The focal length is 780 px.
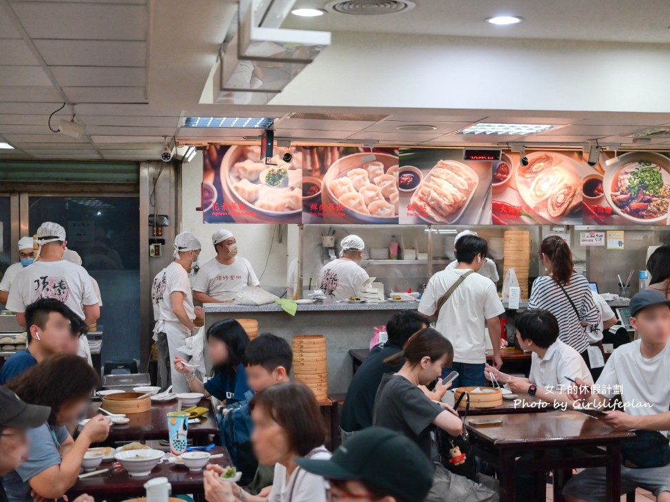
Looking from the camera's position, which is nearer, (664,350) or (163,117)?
(664,350)

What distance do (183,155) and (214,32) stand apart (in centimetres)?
540

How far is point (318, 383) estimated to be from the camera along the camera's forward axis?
636cm

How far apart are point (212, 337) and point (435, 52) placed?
7.81 feet

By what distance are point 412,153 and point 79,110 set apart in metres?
3.78

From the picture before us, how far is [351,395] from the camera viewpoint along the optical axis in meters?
4.37

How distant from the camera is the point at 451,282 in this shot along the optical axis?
233 inches

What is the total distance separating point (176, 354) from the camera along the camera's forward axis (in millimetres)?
7032

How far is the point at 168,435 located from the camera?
13.1 feet

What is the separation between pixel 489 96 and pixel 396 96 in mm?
637

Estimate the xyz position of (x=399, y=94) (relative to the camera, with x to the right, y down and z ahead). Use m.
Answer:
(0.42, -1.04, 5.17)

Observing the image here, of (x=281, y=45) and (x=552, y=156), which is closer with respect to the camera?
(x=281, y=45)

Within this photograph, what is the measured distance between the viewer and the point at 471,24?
485 centimetres

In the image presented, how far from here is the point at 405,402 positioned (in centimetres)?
367

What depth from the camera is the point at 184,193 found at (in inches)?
371

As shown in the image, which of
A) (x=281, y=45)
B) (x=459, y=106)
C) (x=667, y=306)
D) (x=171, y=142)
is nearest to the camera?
(x=281, y=45)

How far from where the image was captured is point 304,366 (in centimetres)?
635

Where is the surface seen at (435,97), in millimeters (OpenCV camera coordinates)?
(667, -1023, 5205)

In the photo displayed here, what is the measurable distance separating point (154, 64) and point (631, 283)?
6979 millimetres

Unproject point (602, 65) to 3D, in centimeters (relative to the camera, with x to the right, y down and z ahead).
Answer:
(184, -128, 535)

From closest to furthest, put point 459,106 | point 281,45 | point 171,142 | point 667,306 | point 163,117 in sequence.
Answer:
point 281,45 → point 667,306 → point 459,106 → point 163,117 → point 171,142

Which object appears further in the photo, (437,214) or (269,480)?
(437,214)

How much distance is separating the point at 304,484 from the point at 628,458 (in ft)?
6.99
